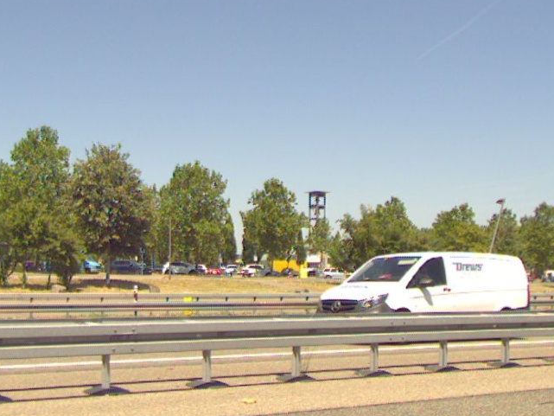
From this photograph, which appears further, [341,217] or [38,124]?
[38,124]

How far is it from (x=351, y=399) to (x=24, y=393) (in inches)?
127

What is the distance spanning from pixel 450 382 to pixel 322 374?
145 cm

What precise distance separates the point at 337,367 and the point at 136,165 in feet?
130

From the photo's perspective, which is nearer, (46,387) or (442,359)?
(46,387)

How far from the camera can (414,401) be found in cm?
867

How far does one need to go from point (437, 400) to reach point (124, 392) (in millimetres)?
3168

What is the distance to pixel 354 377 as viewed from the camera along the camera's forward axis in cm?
1029

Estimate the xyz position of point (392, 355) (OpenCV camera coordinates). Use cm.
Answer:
(166, 211, 1296)

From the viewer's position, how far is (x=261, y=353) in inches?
508

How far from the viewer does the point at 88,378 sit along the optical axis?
9297 mm

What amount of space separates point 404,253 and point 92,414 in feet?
185

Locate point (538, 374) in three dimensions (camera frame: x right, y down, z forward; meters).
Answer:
(3.20, 2.02, 11.25)

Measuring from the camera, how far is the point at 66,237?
149ft

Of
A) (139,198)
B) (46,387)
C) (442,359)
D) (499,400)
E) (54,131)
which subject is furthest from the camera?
(54,131)

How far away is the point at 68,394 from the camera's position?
26.6 ft

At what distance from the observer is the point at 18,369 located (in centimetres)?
991

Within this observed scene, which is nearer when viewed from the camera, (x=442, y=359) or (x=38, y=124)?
(x=442, y=359)

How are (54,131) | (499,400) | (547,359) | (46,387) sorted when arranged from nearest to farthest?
(46,387) → (499,400) → (547,359) → (54,131)

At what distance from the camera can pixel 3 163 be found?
69.0m

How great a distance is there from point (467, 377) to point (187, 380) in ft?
11.4

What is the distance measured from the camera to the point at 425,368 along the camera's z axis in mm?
11564

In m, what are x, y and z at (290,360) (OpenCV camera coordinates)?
(0.16, 2.04, 11.96)
